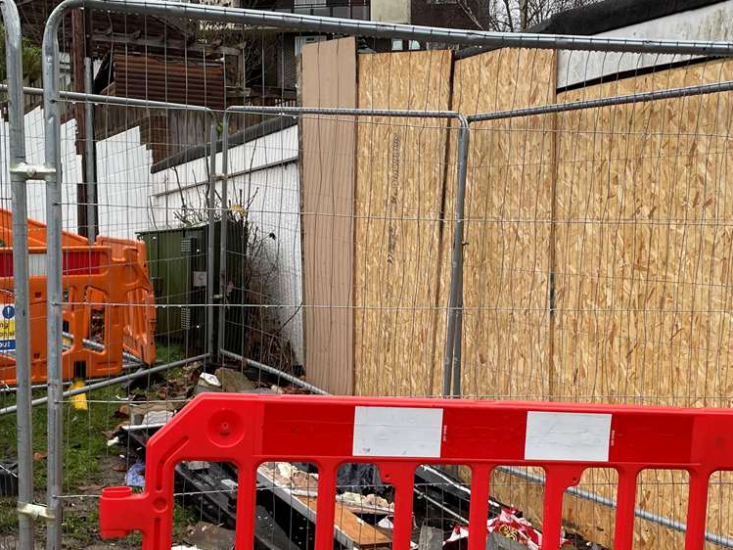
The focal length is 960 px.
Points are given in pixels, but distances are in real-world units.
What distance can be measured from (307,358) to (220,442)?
16.4 feet

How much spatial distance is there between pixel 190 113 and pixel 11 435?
9.81 ft

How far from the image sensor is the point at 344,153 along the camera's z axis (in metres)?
7.79

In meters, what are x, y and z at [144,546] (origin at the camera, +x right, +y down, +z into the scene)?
(-0.69, 0.85, 2.99)

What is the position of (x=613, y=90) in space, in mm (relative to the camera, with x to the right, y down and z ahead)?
(1380, -1028, 5380)

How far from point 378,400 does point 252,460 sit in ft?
1.46

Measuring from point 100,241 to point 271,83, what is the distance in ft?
7.73

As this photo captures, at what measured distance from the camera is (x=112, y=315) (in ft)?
26.0

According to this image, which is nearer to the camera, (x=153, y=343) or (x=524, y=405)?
(x=524, y=405)

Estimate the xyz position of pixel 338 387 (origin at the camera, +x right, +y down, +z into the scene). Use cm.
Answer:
(-22, 89, 756)

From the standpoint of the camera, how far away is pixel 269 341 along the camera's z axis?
828 cm

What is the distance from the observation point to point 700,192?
4882 millimetres

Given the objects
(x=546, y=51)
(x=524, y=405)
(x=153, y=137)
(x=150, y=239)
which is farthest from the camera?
(x=150, y=239)

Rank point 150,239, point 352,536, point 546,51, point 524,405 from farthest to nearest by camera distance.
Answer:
1. point 150,239
2. point 546,51
3. point 352,536
4. point 524,405

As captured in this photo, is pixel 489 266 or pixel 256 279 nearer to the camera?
pixel 489 266

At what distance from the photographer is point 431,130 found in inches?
263

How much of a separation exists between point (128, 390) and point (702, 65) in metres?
5.27

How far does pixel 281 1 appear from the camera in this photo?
165 feet

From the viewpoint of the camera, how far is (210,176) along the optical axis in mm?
8510

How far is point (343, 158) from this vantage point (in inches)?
307

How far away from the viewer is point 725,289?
480cm

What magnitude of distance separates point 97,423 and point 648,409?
5.35 meters

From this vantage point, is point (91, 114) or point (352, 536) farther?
point (91, 114)
